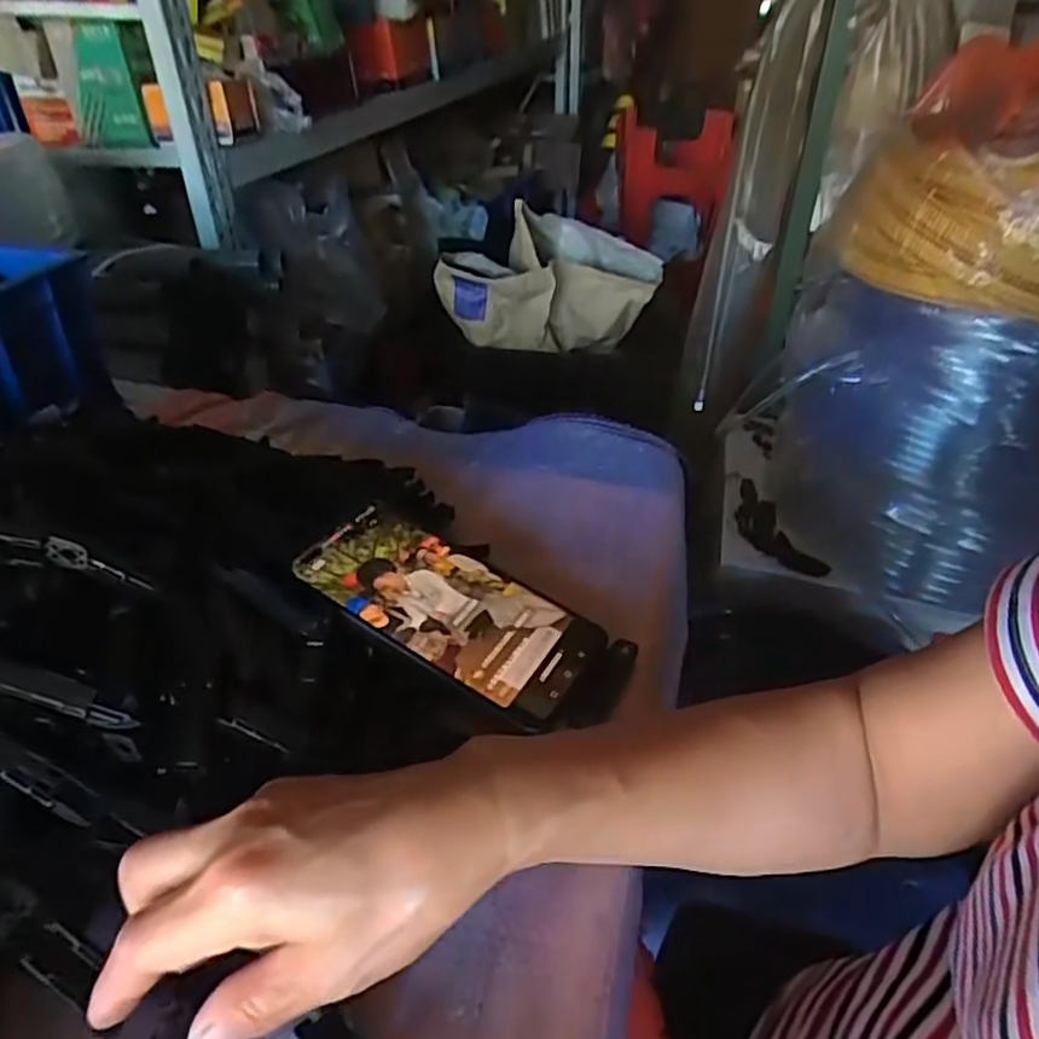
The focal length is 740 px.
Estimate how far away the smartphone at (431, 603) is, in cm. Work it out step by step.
Opposite edges: (331, 532), (575, 684)
True size across the view ≈ 15.2 cm
Size in pixels = √((575 − 331)² + (684 − 532)²) = 287 px
Depth = focal length × true size / size in pixels = 740 × 15.2 / 287 = 39.2 cm
